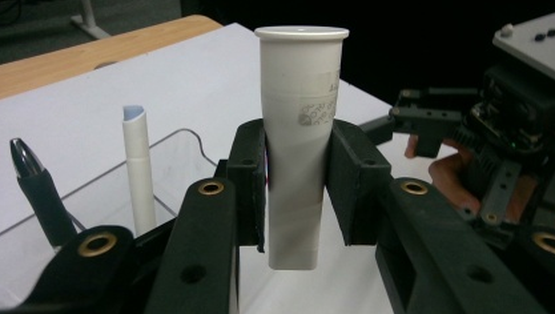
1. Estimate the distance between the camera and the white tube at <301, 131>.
8.5 centimeters
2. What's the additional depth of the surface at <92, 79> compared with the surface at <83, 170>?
9.2 centimeters
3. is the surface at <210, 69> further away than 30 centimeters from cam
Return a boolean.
True
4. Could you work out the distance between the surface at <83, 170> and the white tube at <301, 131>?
27.3 centimeters
